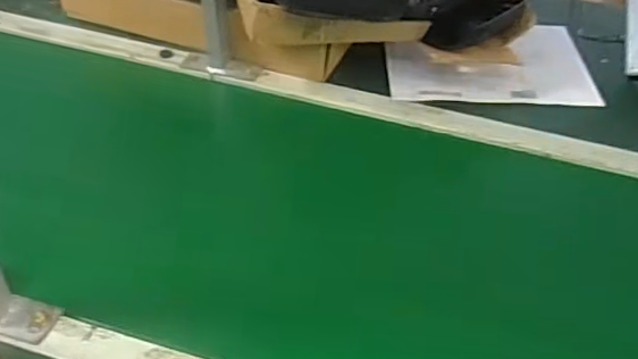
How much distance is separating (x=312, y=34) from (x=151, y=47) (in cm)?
27.7

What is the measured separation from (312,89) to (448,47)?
19.1cm

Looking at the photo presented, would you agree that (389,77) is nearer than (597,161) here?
No

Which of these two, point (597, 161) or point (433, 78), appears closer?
point (597, 161)

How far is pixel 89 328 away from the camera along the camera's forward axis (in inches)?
24.35

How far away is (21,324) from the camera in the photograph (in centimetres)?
61.5

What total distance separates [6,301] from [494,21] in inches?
24.59

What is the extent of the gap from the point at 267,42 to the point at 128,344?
0.394 metres

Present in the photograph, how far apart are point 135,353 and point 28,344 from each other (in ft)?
0.299

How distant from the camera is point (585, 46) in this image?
978 mm

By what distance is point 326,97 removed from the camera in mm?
891

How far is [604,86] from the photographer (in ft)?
3.010

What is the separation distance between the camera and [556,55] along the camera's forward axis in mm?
955

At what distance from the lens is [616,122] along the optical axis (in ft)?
2.843

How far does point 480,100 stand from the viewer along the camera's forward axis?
2.931ft

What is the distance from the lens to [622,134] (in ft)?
2.797

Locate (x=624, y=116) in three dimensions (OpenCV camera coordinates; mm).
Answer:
(412, -85, 870)

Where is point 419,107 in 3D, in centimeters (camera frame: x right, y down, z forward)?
(13.3, -9.5, 86.9)

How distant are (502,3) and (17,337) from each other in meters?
0.654

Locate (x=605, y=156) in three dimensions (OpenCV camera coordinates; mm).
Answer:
(363, -30, 821)
